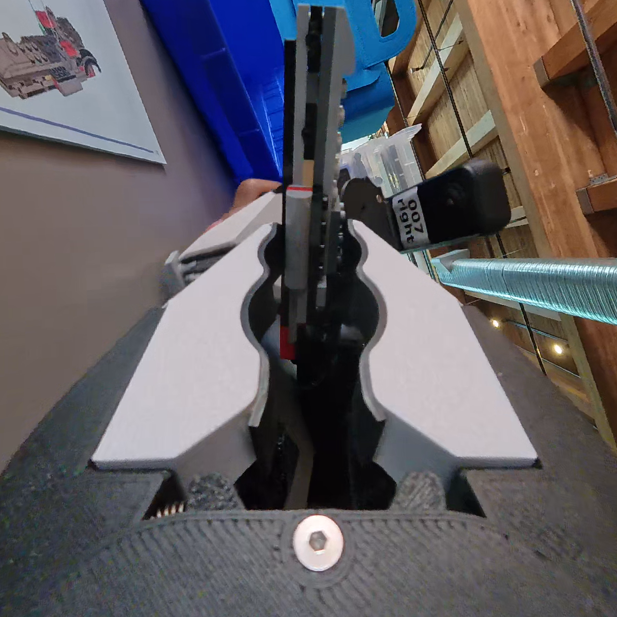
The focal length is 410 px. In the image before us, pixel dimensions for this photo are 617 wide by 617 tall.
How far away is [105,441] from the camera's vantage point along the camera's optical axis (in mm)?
69

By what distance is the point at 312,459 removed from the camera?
385mm

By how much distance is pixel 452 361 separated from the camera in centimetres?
8.1

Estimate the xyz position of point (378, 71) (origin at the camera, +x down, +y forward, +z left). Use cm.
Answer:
(-39.5, 63.2, -11.8)

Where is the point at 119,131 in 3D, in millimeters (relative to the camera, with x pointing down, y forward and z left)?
(-88, 194, 92)

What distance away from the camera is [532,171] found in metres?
3.633

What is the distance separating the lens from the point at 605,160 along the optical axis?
3.498 m

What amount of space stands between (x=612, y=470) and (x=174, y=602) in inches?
2.49

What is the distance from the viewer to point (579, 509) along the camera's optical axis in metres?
0.060

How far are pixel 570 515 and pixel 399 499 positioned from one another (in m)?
0.024

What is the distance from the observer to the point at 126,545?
0.178 feet

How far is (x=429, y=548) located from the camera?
0.053 meters

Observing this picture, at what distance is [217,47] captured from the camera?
12.46 inches

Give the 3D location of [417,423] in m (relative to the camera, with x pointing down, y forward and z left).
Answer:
(0.019, 0.071, -0.019)
